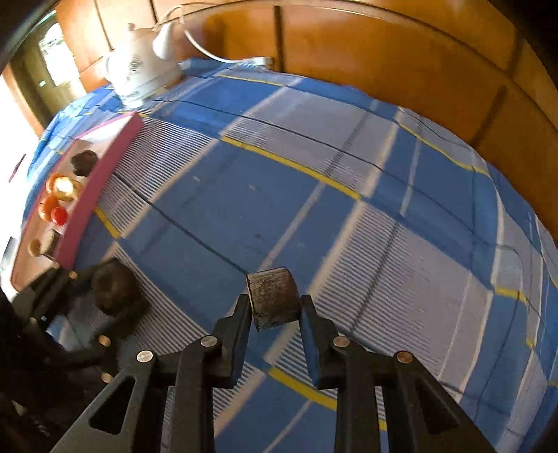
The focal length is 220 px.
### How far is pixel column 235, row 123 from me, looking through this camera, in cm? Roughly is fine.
23cm

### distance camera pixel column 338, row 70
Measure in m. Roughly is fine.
0.27m

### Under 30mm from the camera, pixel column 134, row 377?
Nope

